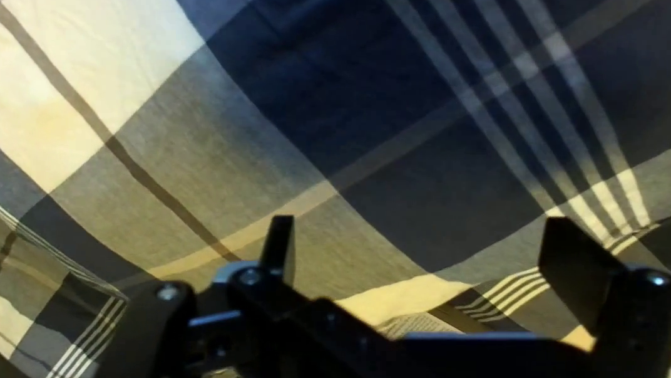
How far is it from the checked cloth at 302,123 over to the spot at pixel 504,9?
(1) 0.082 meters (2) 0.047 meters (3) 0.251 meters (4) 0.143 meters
(1) 0.082 meters

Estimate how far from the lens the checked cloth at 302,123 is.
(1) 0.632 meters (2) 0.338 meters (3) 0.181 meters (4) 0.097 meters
(3) 0.181 meters

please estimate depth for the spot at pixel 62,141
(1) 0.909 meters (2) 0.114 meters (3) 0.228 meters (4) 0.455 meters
(3) 0.228 meters

